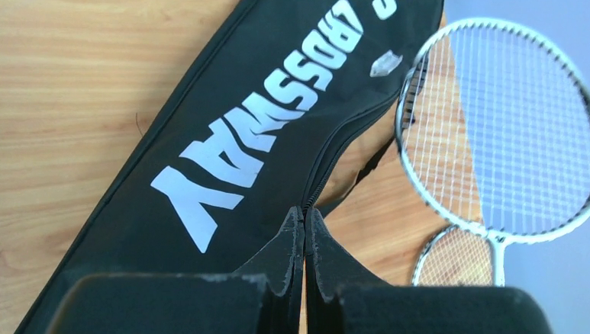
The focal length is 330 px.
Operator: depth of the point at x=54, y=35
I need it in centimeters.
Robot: It's 24.8 cm away.
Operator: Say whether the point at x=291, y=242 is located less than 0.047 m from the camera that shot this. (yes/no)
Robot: No
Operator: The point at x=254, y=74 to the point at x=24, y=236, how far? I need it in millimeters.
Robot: Just about 221 mm.
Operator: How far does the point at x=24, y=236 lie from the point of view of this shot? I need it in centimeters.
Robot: I'd estimate 22.3 cm.
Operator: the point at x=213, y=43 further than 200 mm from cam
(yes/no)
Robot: Yes
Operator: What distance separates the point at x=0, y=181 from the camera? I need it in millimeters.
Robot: Approximately 221 mm.
